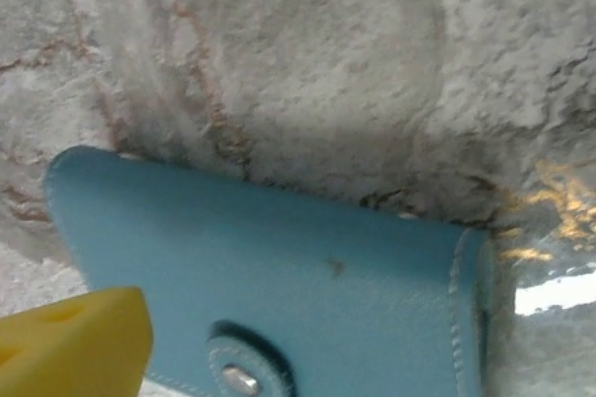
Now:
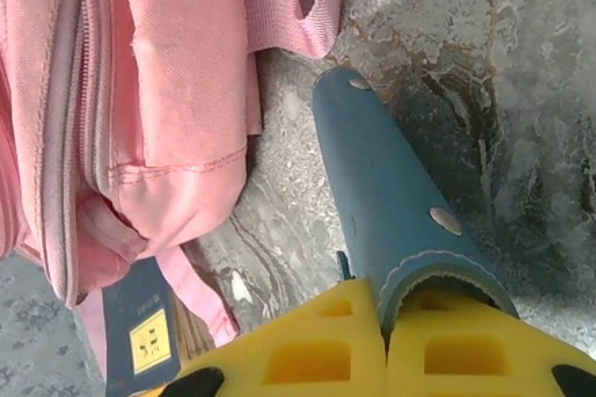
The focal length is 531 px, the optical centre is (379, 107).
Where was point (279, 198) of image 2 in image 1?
hidden
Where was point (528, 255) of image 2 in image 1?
hidden
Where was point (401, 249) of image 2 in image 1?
moved
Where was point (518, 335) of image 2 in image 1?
on the gripper
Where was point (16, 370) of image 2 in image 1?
out of view
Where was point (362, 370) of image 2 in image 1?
on the gripper
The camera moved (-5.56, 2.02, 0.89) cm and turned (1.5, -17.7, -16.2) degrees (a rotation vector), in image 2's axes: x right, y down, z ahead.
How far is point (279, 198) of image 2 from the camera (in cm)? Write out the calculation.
Match in image 1: hidden, so can't triangulate
Estimated depth ≈ 24.3 cm
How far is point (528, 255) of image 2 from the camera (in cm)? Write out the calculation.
Match in image 1: hidden, so can't triangulate
Estimated depth ≈ 14.7 cm
